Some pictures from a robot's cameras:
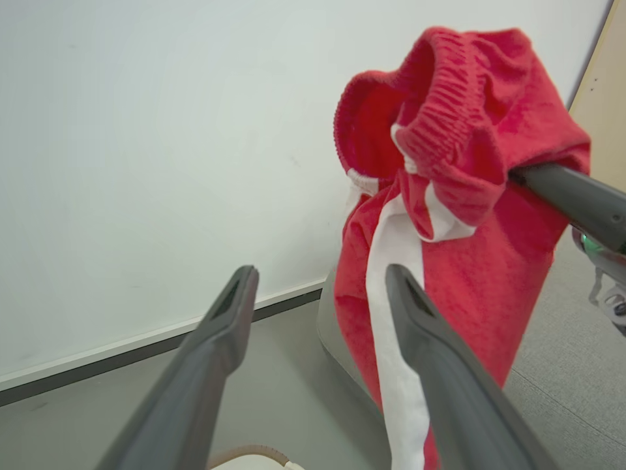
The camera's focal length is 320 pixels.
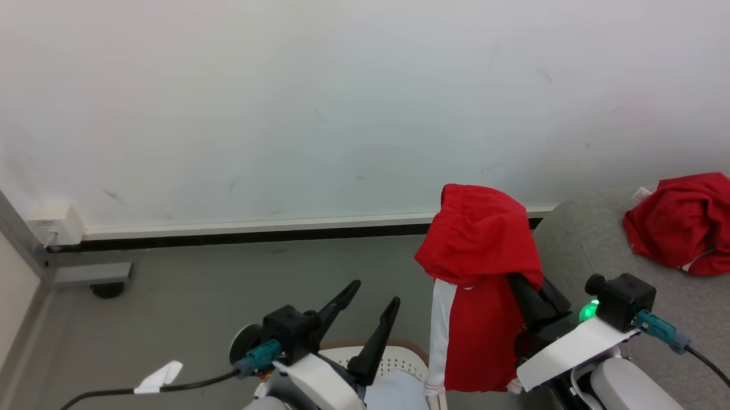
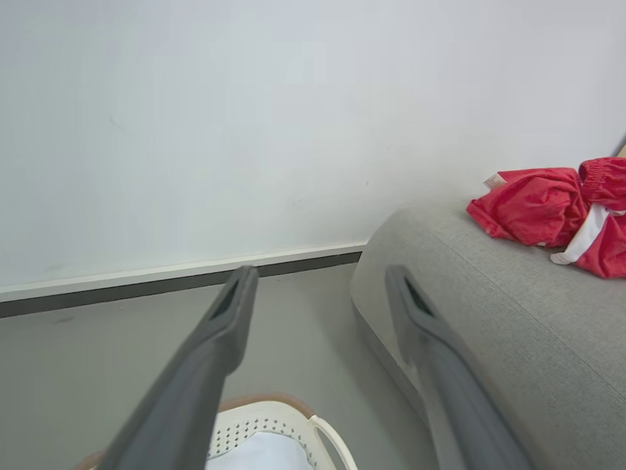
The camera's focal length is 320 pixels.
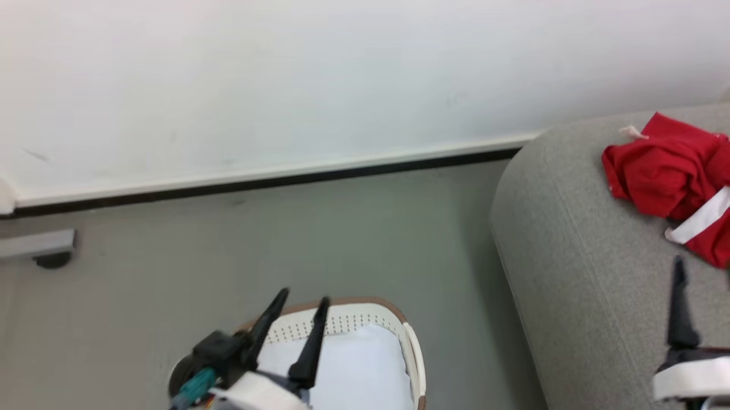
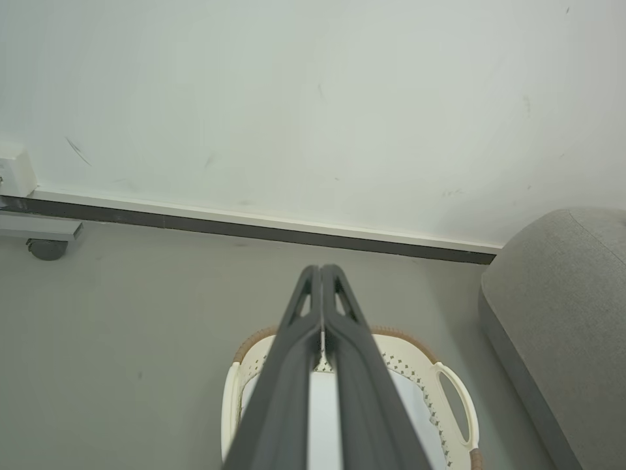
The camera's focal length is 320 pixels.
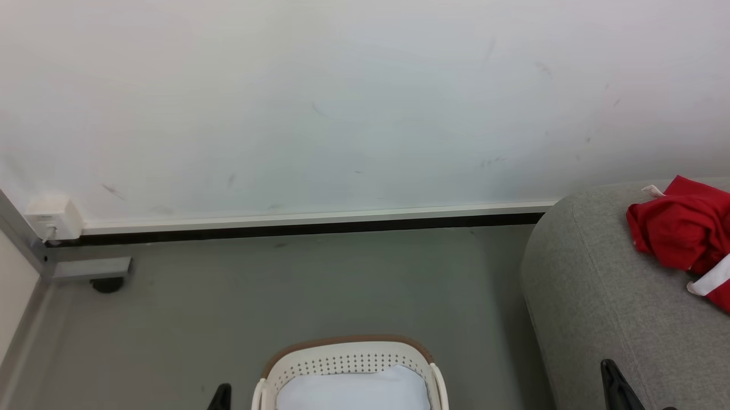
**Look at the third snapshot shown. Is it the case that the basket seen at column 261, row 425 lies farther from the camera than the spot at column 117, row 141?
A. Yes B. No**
B

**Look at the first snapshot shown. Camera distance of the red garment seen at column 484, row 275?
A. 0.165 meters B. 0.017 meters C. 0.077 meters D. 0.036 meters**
A

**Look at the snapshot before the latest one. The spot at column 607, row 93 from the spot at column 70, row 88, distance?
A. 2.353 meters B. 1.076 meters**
B

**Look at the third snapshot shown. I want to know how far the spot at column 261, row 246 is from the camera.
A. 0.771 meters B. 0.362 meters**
A

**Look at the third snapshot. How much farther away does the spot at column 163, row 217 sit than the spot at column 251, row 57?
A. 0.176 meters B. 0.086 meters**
B

